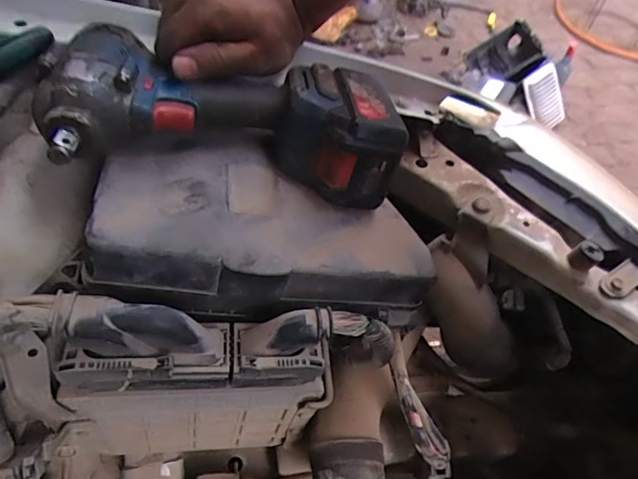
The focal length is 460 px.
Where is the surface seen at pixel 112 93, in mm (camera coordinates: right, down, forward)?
(-131, -92, 292)

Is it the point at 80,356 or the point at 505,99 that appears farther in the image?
the point at 505,99

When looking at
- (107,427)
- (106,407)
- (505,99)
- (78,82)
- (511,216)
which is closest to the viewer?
(78,82)

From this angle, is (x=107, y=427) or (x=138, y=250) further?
(x=107, y=427)

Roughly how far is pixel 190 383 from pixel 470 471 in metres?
0.426

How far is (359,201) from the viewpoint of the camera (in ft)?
1.164

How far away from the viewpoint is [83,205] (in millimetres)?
357

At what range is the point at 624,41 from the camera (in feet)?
7.371

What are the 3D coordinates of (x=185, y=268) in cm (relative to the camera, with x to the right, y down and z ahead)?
(-8.5, 1.9, 29.4)

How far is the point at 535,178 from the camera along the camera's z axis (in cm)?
45.6

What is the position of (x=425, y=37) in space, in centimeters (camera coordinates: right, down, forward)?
(49.2, -93.4, 212.8)

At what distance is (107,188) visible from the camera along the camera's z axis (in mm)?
296

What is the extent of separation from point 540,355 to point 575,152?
8.63 inches

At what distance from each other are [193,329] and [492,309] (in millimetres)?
294

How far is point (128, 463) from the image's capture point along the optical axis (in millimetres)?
430

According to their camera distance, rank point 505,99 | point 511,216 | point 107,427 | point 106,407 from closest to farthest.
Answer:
1. point 106,407
2. point 107,427
3. point 511,216
4. point 505,99

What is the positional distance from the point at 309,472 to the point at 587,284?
0.316 metres

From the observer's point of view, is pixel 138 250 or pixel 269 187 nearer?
pixel 138 250

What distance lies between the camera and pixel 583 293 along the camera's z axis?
1.349 feet

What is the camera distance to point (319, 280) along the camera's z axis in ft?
1.058

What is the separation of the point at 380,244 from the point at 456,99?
0.217 meters

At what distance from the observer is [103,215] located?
28.3 cm

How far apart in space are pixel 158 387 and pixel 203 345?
4.8 cm
